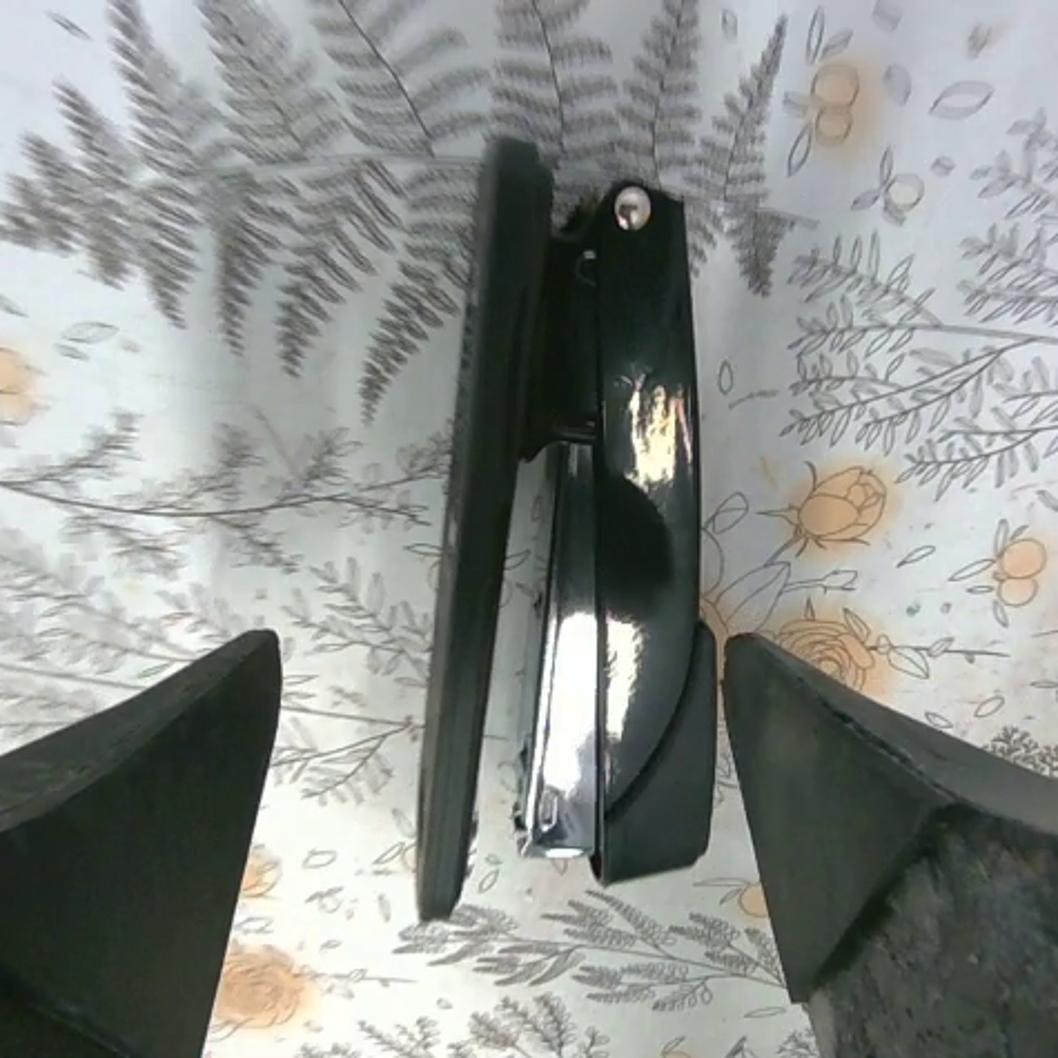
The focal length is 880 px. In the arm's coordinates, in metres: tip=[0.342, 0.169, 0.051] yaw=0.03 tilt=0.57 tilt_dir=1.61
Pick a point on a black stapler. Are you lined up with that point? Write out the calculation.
Black stapler: pixel (586, 491)
Where the gripper would land: (501, 622)
Gap right in the picture ≈ 0.016 m
Gap up in the picture ≈ 0.024 m
Picture right, in the arm's axes = (cos(yaw), sin(yaw)) = (cos(0.03), sin(0.03)) = (1.000, 0.030)
Picture up, in the arm's axes = (-sin(yaw), cos(yaw)) = (-0.030, 1.000)
Move = gap right × picture right + gap up × picture up = 0.016 × (1.000, 0.030) + 0.024 × (-0.030, 1.000) = (0.015, 0.024) m
New position = tip + move = (0.342, 0.169) + (0.015, 0.024) = (0.357, 0.193) m
Distance to move = √(0.015² + 0.024²) = 0.028 m
Lined up (within 0.02 m)? 0.028 ≥ 0.02, so no
